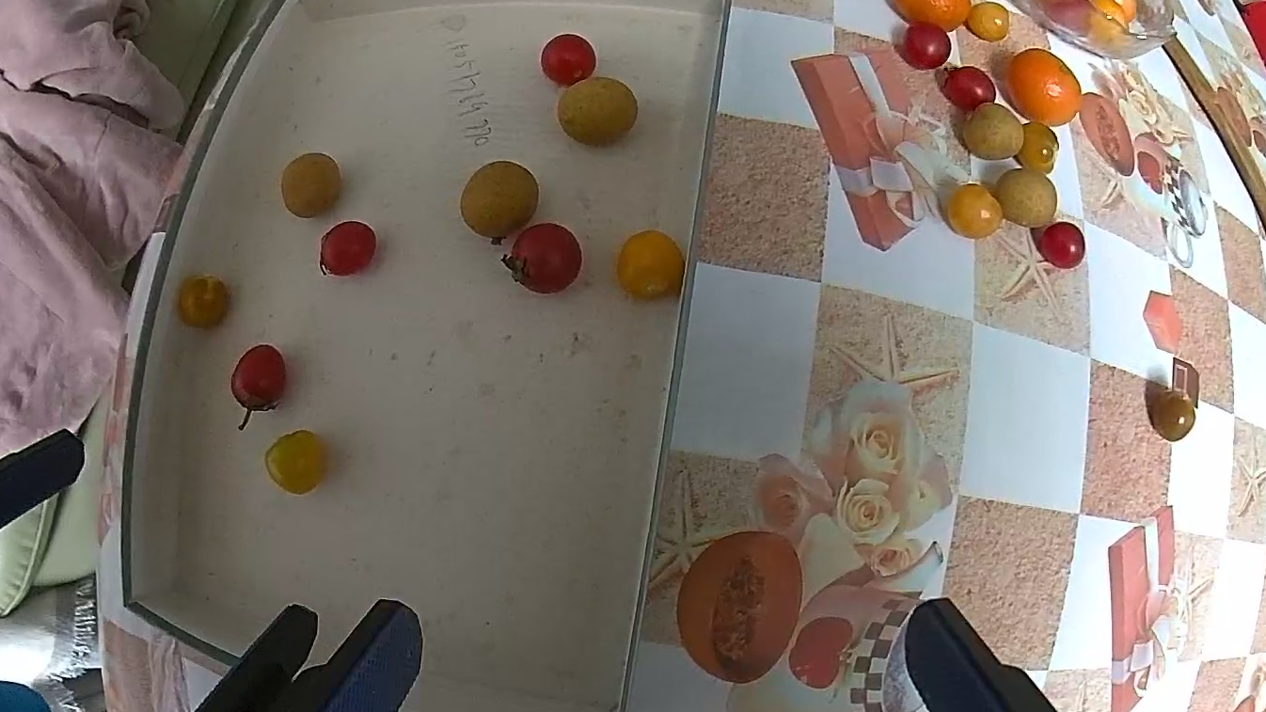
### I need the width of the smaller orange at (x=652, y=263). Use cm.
roughly 2.2 cm

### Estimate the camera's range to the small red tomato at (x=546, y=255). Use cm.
roughly 17.2 cm

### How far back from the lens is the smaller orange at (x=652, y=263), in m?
roughly 0.176 m

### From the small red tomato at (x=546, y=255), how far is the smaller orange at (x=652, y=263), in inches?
roughly 1.3 in

